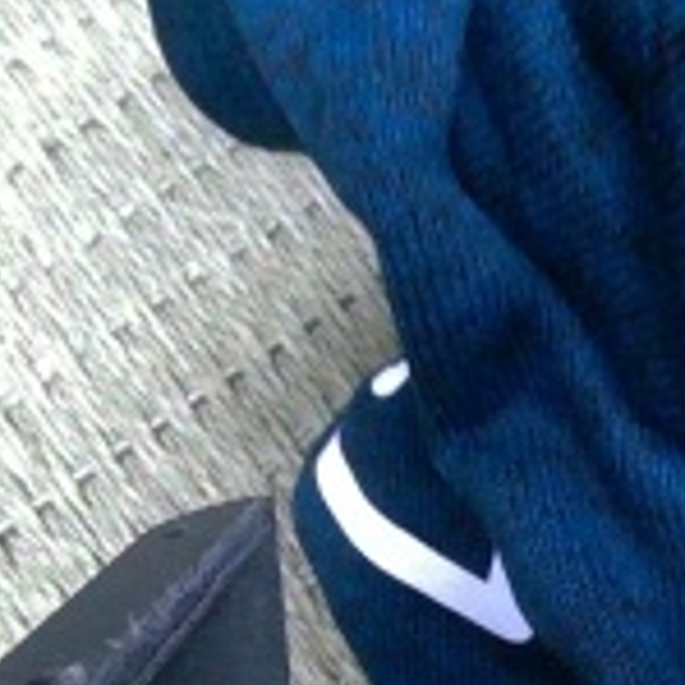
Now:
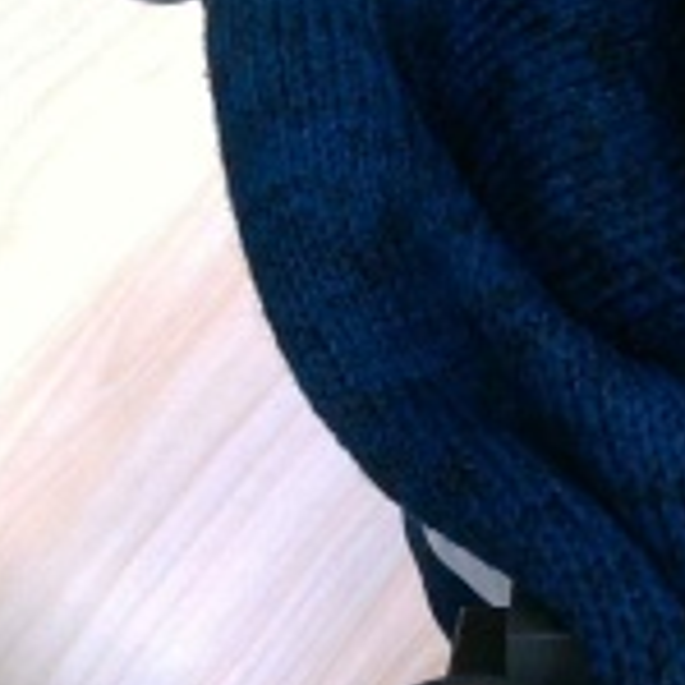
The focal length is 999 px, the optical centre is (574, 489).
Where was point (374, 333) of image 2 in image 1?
moved
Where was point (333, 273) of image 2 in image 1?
moved
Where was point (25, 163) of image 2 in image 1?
out of view
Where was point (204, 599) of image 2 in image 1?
out of view
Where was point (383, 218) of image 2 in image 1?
moved
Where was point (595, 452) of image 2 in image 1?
moved
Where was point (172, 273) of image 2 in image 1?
out of view
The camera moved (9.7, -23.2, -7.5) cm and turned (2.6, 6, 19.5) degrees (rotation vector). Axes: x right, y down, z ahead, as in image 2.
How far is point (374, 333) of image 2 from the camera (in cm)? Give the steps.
Match in image 1: it moved, so can't triangulate
Depth ≈ 8.5 cm
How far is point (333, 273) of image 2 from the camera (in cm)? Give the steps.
Match in image 1: it moved, so can't triangulate
Depth ≈ 8.4 cm
